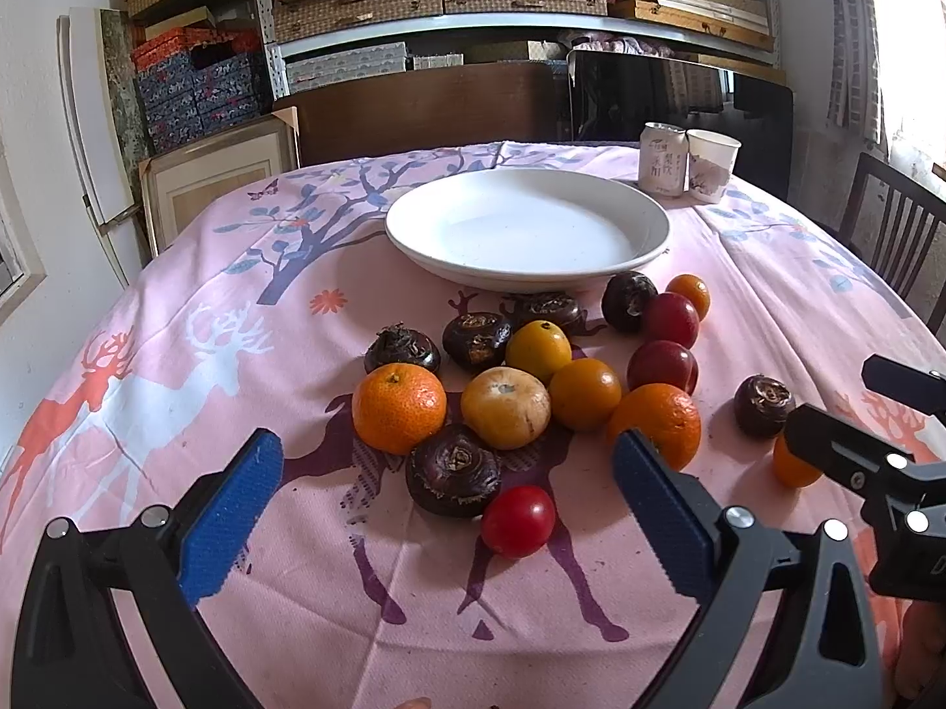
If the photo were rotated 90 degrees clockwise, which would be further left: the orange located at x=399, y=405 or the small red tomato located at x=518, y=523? the small red tomato
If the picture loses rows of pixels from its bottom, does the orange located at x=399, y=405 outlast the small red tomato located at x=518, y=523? yes
